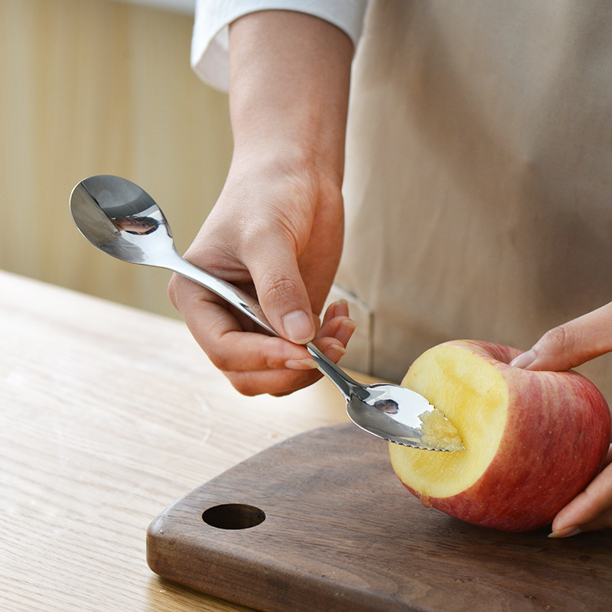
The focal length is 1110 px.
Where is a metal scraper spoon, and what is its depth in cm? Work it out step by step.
Location: (156, 248)
Edges: (76, 187), (444, 450)
Apparent span = √((444 − 76)² + (450 − 187)²) = 452 px
Physical span ≈ 17.3 cm
Depth = focal length × physical span / apparent span = 1110 × 17.3 / 452 = 42.5 cm
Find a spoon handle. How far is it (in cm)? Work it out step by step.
Location: (260, 319)
Edges: (177, 258), (359, 394)
Apparent span = √((359 − 177)² + (394 − 258)²) = 227 px
Physical span ≈ 8.4 cm
Depth = focal length × physical span / apparent span = 1110 × 8.4 / 227 = 41.1 cm
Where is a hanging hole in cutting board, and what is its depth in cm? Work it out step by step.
Location: (233, 516)
Edges: (202, 516), (265, 515)
Apparent span = √((265 − 202)² + (516 − 515)²) = 63 px
Physical span ≈ 2.3 cm
Depth = focal length × physical span / apparent span = 1110 × 2.3 / 63 = 40.5 cm
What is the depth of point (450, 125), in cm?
52.0
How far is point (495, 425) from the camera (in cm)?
37.4
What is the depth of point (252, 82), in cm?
48.3
